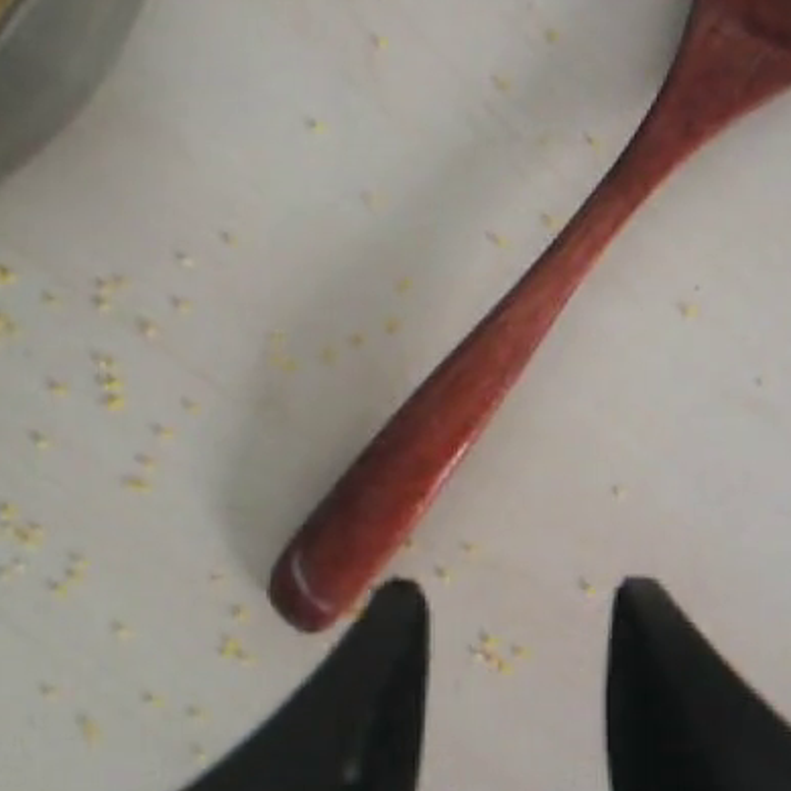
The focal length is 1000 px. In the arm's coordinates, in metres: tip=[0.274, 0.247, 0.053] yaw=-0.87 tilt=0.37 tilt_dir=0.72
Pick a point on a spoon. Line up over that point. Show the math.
Spoon: pixel (785, 9)
Going straight down, the gripper lands at: (519, 562)
Error right in the image ≈ 0.043 m
Error up in the image ≈ 0.099 m
Image right, in the arm's axes = (cos(yaw), sin(yaw)) = (cos(-0.87), sin(-0.87)) = (0.645, -0.764)
Image up, in the arm's axes = (-sin(yaw), cos(yaw)) = (0.764, 0.645)
Move = error right × image right + error up × image up = 0.043 × (0.645, -0.764) + 0.099 × (0.764, 0.645) = (0.103, 0.031) m
Target = tip + move = (0.274, 0.247) + (0.103, 0.031) = (0.377, 0.278) m
Length of the move = √(0.103² + 0.031²) = 0.108 m
Lined up before the move (within 0.02 m)? 0.108 ≥ 0.02, so no
